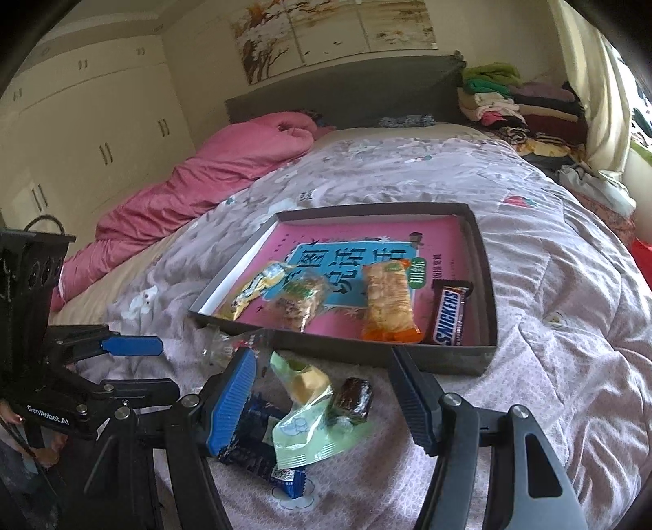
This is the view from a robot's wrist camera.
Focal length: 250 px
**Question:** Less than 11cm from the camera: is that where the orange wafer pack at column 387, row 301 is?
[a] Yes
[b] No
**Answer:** b

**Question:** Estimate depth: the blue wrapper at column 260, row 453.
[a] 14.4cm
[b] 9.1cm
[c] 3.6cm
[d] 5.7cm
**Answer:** a

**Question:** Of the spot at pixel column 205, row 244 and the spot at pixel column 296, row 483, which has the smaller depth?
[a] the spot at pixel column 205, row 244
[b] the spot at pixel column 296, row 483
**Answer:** b

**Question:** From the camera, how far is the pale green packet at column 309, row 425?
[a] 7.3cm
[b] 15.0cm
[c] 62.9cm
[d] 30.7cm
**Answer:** b

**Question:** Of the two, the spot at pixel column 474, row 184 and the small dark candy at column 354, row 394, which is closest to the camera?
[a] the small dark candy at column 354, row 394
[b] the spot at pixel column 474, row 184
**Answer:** a

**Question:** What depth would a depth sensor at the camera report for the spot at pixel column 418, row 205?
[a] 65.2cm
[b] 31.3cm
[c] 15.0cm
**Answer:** b

